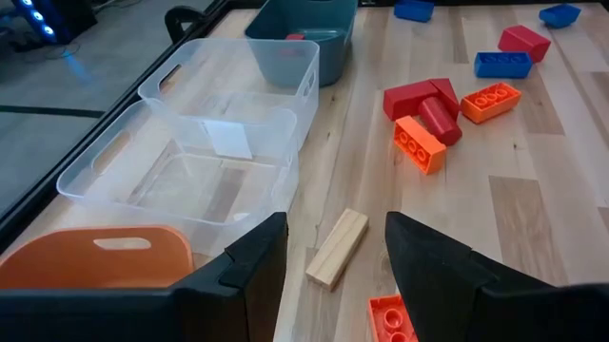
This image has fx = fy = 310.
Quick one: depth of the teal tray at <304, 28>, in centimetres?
58.9

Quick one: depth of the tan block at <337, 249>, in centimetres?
27.6

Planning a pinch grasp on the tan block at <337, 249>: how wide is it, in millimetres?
27

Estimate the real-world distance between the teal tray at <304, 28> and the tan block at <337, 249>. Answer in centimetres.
46.9

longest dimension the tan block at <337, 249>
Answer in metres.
0.077

